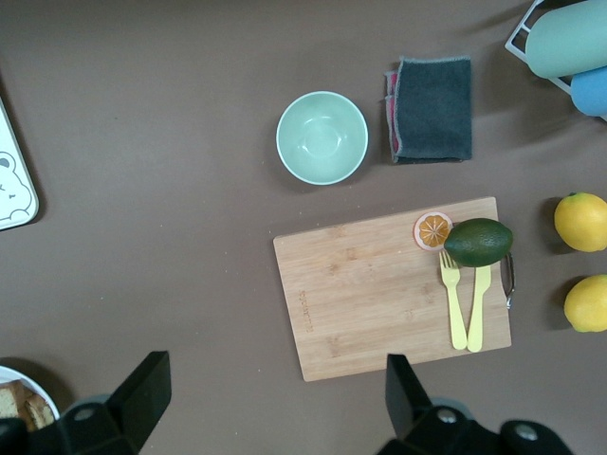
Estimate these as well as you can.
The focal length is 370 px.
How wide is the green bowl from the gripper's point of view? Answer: roughly 12.0 cm
